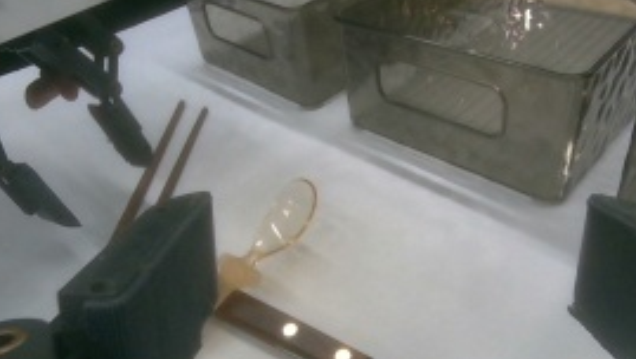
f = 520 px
Work out whether the spot at pixel x=135, y=41 or the spot at pixel x=280, y=149 is the more distant one.

The spot at pixel x=135, y=41.

What's the distance to the spot at pixel x=471, y=157 from the camera position?

28.5 cm, roughly.

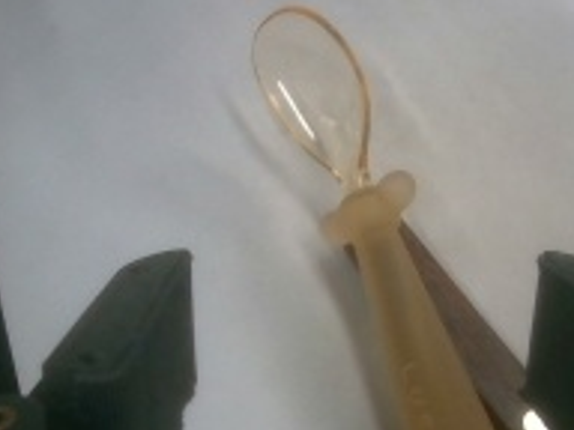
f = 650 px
Work out whether the spot at pixel x=192, y=61 or the spoon at x=390, y=312 is the more distant one.

The spot at pixel x=192, y=61.

What's the distance to the spot at pixel x=171, y=31 from the camera position?

21.5 cm, roughly.

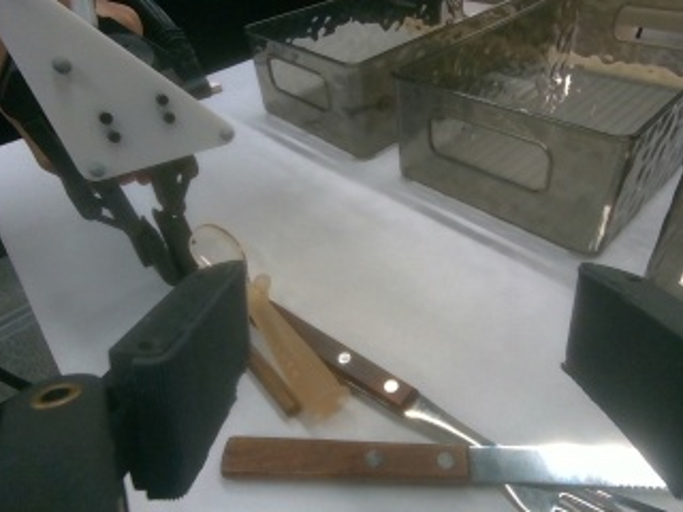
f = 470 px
Work out whether the serrated knife at x=427, y=459 or the pale amber handle at x=295, y=357 is the more distant one.

The pale amber handle.

What's the distance to the spot at pixel x=137, y=312 from the camera position?

27.5 cm, roughly.

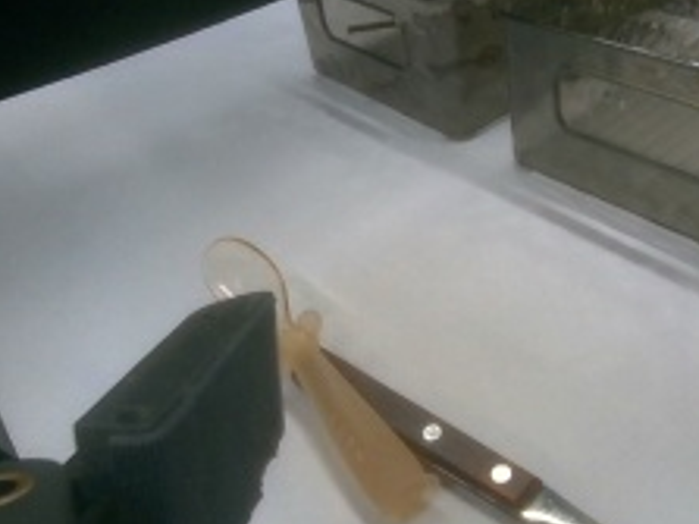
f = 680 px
Work out whether the spot at pixel x=487, y=186 or the spot at pixel x=324, y=465 is the more distant one.

The spot at pixel x=487, y=186.

What's the distance to the spot at pixel x=559, y=230 from the camera position?

29.0 cm, roughly.

